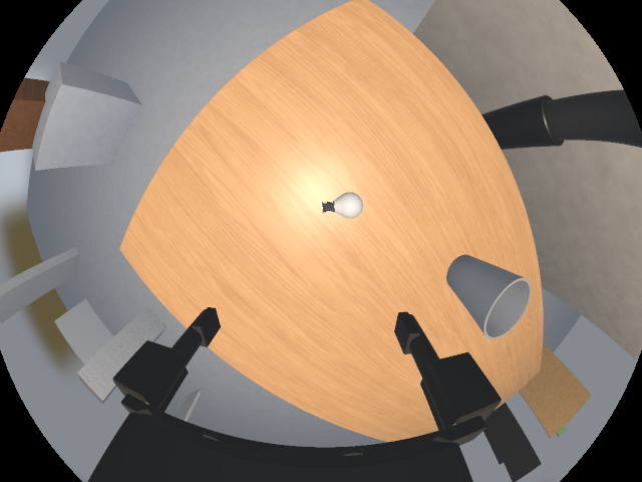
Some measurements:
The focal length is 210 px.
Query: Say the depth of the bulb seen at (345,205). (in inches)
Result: 7.6 in
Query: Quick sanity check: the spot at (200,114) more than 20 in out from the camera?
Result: nope
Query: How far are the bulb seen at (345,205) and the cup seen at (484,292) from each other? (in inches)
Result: 6.4 in
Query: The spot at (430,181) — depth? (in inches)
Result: 8.2 in
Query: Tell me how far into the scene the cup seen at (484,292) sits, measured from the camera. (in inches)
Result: 6.2 in
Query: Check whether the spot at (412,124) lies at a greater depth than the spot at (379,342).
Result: nope
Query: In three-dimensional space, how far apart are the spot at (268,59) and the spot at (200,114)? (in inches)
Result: 4.0 in
